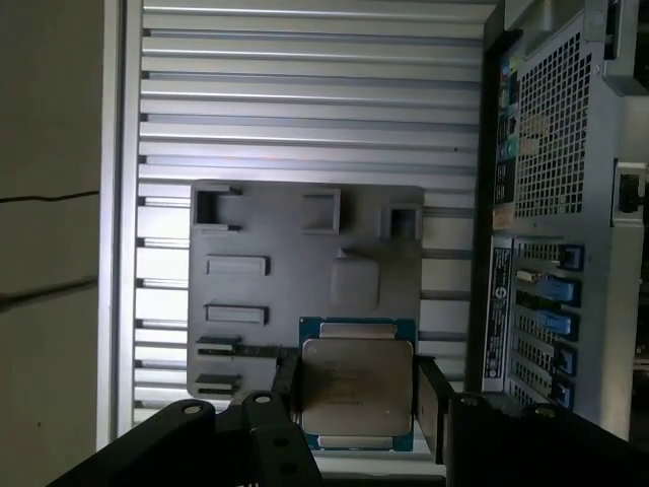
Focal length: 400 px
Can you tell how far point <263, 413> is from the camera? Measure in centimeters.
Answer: 10.7
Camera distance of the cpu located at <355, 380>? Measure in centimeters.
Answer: 15.5
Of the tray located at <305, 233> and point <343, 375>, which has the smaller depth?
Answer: point <343, 375>
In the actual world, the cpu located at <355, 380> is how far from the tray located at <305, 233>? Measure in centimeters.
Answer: 22.9
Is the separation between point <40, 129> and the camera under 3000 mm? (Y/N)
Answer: Y
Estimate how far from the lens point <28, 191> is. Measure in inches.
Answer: 47.6
